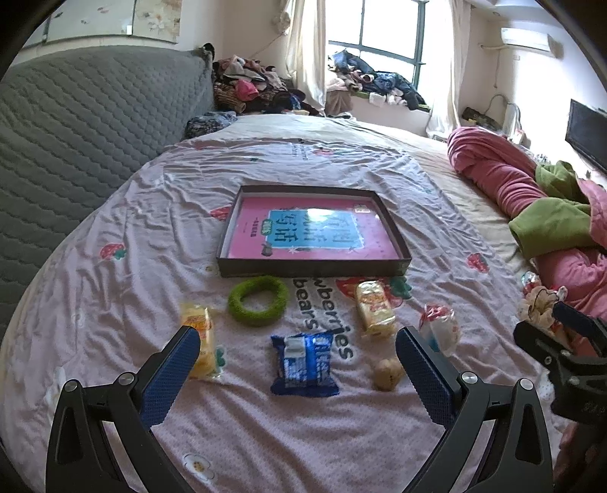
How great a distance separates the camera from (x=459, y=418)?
44mm

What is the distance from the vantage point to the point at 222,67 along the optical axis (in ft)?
4.561

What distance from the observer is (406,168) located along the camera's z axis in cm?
70.4

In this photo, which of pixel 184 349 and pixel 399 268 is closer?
pixel 184 349

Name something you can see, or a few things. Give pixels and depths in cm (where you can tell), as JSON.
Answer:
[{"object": "fuzzy green ring", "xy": [258, 305]}, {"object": "blue snack packet", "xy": [303, 364], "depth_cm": 22.4}, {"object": "dark shallow tray", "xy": [314, 267], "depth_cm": 34.2}, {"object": "pink book", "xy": [311, 231], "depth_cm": 42.5}, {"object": "walnut", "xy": [386, 373], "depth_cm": 21.1}, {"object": "bedsheet", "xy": [113, 303], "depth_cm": 27.0}]

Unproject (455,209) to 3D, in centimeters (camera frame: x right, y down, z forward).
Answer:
(42.7, -13.9, 53.0)

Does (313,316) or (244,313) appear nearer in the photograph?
(244,313)

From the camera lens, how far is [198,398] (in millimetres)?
200

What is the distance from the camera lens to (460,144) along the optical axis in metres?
0.712

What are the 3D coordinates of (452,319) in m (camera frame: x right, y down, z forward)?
(0.179, 0.070, 0.228)

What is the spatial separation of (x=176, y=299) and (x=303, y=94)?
2.267 m

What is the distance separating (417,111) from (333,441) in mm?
3234

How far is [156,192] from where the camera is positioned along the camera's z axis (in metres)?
0.509

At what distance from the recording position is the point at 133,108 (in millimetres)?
587

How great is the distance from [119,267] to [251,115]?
1541mm

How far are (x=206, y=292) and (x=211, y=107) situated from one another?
1576mm

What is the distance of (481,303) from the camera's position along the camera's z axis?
0.987ft

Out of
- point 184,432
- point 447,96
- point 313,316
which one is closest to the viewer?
point 184,432
